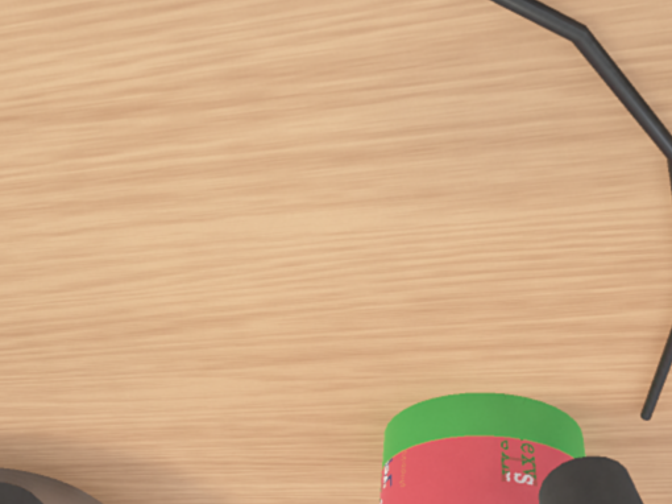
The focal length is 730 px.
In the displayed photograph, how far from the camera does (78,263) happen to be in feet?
0.637

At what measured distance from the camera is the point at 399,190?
162mm

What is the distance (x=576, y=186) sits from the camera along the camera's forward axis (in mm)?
156

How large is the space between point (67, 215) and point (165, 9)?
0.219 feet

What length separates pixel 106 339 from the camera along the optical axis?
0.727 ft

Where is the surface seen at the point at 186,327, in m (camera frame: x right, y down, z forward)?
(-0.043, 0.022, 0.212)

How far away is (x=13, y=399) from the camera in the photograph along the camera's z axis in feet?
0.844

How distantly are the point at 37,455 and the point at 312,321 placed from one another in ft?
0.517

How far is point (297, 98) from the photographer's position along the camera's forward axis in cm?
14.6

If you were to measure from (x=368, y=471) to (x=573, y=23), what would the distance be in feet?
0.647

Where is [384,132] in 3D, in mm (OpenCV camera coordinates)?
(10, -24, 150)

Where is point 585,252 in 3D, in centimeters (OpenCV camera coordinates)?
(5.9, 0.0, 17.1)

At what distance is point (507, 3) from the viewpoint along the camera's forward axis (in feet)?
0.402

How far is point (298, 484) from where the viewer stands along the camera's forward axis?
292 millimetres

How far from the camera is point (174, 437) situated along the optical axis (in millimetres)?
269
